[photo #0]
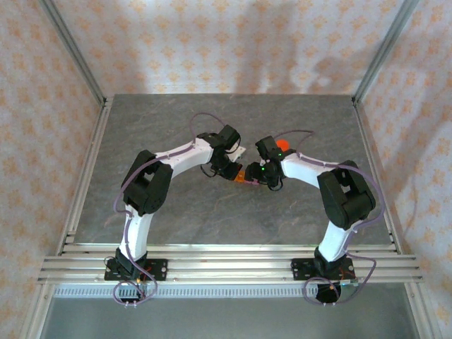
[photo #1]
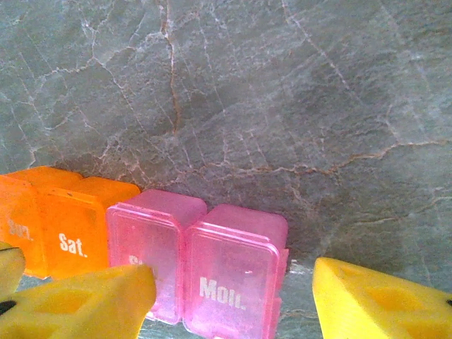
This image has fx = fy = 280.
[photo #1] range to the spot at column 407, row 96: 7.3 centimetres
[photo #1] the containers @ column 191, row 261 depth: 8.2 centimetres
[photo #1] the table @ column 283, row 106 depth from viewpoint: 8.4 centimetres
